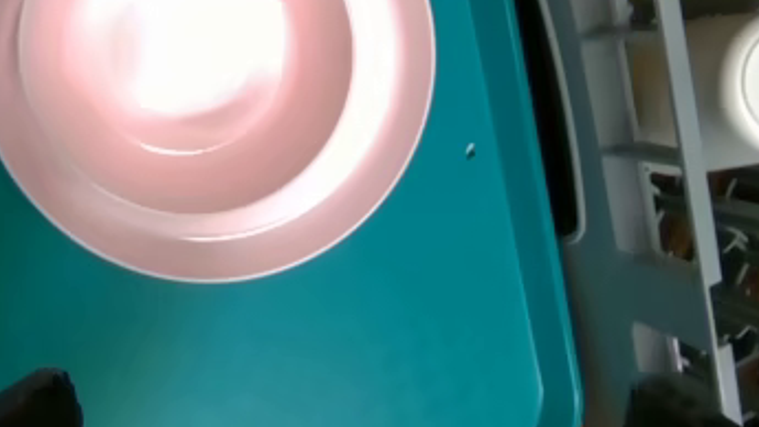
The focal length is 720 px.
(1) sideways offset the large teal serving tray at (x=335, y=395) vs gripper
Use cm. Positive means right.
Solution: -0.9
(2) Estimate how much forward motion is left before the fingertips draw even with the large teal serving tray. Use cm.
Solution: 19.1
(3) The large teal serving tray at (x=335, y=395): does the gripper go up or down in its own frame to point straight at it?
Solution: down
